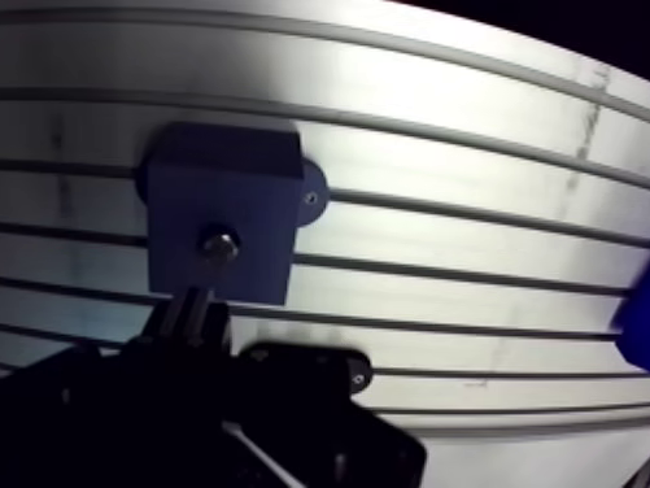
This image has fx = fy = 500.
Input: If you measured from the camera, would the spot at pixel [158, 210] or the spot at pixel [143, 221] be closer?
Output: the spot at pixel [158, 210]
Input: From where this photo was taken, how far away is the spot at pixel [587, 261]?
Output: 36cm
Input: How far does the camera sit from the spot at pixel [283, 288]?
Output: 26cm
Input: how far away is the spot at pixel [594, 144] from the camera in this shot
Output: 30cm
Input: Which is closer to the camera if you compare the spot at pixel [313, 248] and the spot at pixel [491, 79]?
Output: the spot at pixel [491, 79]
Input: What's the spatial distance between the spot at pixel [594, 144] and the spot at pixel [158, 210]?
Output: 28cm
Input: I'd like to know the distance between the spot at pixel [313, 248] and the spot at pixel [283, 288].
Output: 8cm
